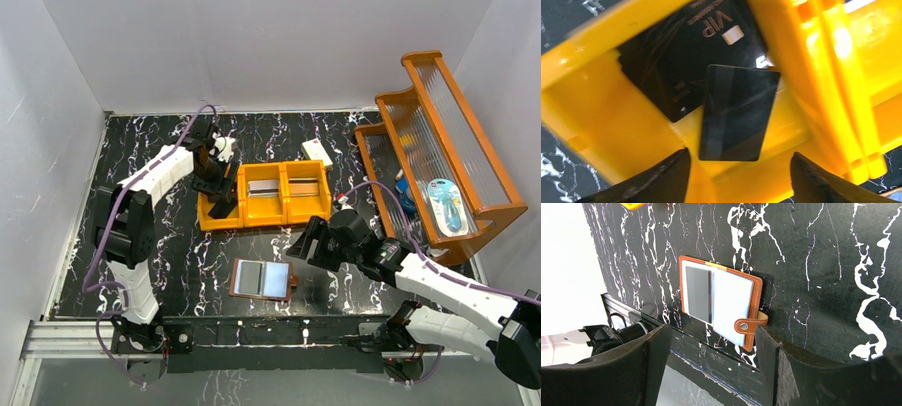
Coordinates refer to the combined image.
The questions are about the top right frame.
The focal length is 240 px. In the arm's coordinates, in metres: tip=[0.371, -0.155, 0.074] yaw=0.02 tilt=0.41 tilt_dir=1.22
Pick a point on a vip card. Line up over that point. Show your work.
Vip card: pixel (687, 48)
Spot straight below the gripper: (729, 117)
Offset right in the image ≈ -0.026 m
Offset up in the image ≈ 0.055 m
Image right, in the arm's axes = (cos(yaw), sin(yaw)) = (cos(0.02), sin(0.02)) = (1.000, 0.020)
Image up, in the arm's axes = (-sin(yaw), cos(yaw)) = (-0.020, 1.000)
Move = offset right × image right + offset up × image up = -0.026 × (1.000, 0.020) + 0.055 × (-0.020, 1.000) = (-0.027, 0.054) m
Goal = tip + move = (0.371, -0.155) + (-0.027, 0.054) = (0.344, -0.101) m
Length of the move = √((-0.027)² + 0.054²) = 0.060 m
Already lined up (within 0.02 m)? 0.060 ≥ 0.02, so no
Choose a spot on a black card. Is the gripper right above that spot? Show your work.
Black card: pixel (735, 113)
Spot straight below the gripper: (729, 117)
Offset right in the image ≈ 0.005 m
Offset up in the image ≈ 0.004 m
Image right, in the arm's axes = (cos(yaw), sin(yaw)) = (cos(0.02), sin(0.02)) = (1.000, 0.020)
Image up, in the arm's axes = (-sin(yaw), cos(yaw)) = (-0.020, 1.000)
Move = offset right × image right + offset up × image up = 0.005 × (1.000, 0.020) + 0.004 × (-0.020, 1.000) = (0.005, 0.004) m
Goal = tip + move = (0.371, -0.155) + (0.005, 0.004) = (0.376, -0.151) m
Length of the move = √(0.005² + 0.004²) = 0.006 m
Lined up (within 0.02 m)? 0.006 < 0.02, so yes
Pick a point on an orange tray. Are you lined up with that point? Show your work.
Orange tray: pixel (592, 126)
Spot straight below the gripper: (729, 117)
Offset right in the image ≈ -0.067 m
Offset up in the image ≈ 0.034 m (measured in the arm's xy plane; from this camera angle, the point appears below the landing spot)
Image right, in the arm's axes = (cos(yaw), sin(yaw)) = (cos(0.02), sin(0.02)) = (1.000, 0.020)
Image up, in the arm's axes = (-sin(yaw), cos(yaw)) = (-0.020, 1.000)
Move = offset right × image right + offset up × image up = -0.067 × (1.000, 0.020) + 0.034 × (-0.020, 1.000) = (-0.068, 0.033) m
Goal = tip + move = (0.371, -0.155) + (-0.068, 0.033) = (0.303, -0.122) m
Length of the move = √((-0.068)² + 0.033²) = 0.076 m
Lined up (within 0.02 m)? 0.076 ≥ 0.02, so no
